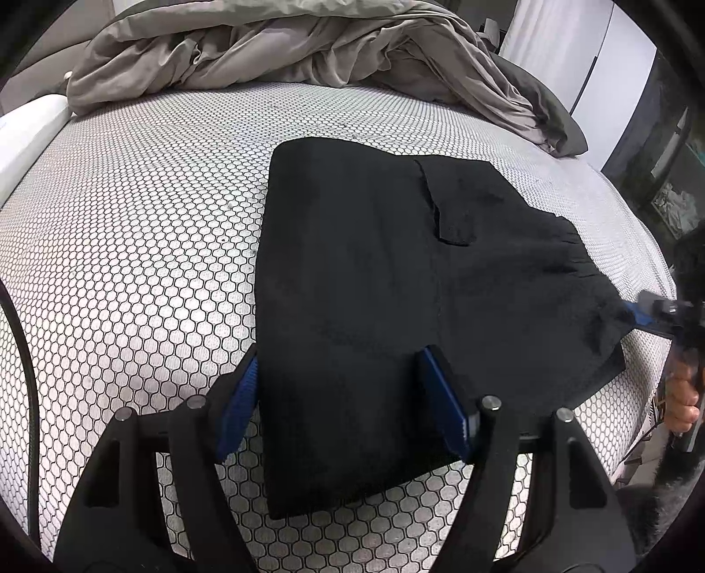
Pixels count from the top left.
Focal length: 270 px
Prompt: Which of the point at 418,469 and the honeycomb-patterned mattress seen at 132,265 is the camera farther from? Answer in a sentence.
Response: The honeycomb-patterned mattress seen at 132,265 is farther.

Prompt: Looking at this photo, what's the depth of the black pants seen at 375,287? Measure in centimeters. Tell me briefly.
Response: 13.6 cm, roughly.

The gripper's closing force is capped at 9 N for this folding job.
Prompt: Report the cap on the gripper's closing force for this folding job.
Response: 9 N

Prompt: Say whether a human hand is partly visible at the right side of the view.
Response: Yes, it is.

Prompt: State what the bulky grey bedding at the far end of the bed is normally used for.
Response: It is normally used to keep a person warm while sleeping.

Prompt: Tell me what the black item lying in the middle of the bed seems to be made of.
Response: Woven fabric

